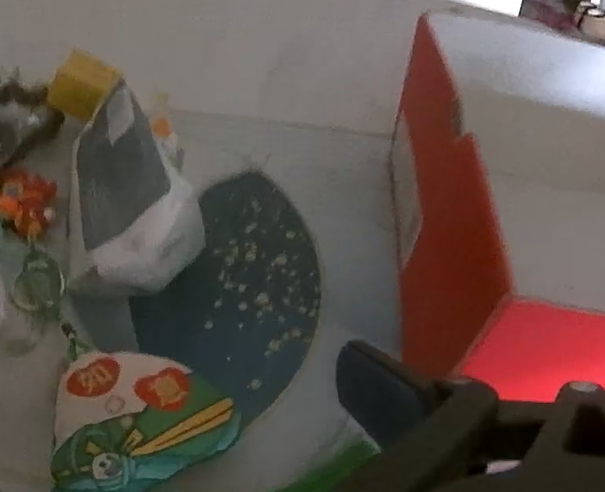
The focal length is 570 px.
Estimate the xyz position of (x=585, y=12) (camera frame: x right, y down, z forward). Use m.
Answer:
(1.490, -1.108, 2.521)

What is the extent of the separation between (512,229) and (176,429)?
250 mm

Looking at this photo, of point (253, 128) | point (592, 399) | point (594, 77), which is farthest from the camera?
point (253, 128)

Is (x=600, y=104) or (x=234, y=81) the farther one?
(x=234, y=81)

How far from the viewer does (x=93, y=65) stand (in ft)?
1.120

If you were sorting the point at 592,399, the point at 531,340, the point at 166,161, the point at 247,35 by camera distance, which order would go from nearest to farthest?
the point at 592,399 → the point at 531,340 → the point at 166,161 → the point at 247,35

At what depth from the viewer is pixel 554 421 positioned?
0.082 m

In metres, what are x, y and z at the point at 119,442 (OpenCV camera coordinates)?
(-0.063, 0.072, 0.195)

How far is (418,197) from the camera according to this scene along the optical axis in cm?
30.2

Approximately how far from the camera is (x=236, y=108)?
410 millimetres

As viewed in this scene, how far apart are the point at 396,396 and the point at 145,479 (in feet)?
0.427

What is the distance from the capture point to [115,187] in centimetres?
27.8

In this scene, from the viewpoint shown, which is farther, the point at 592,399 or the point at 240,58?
the point at 240,58

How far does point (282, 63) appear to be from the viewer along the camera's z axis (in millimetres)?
463

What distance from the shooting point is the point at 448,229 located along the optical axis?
0.247 metres

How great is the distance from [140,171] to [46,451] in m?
0.138

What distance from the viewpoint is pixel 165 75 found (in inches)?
16.96

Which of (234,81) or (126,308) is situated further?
(234,81)

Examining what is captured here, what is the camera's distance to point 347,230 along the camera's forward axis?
0.342m

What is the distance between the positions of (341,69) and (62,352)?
0.323m

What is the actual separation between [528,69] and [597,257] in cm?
12.8

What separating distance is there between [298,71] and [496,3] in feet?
3.537

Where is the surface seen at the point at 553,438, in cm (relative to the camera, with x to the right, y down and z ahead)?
(3.8, 2.8, 7.6)
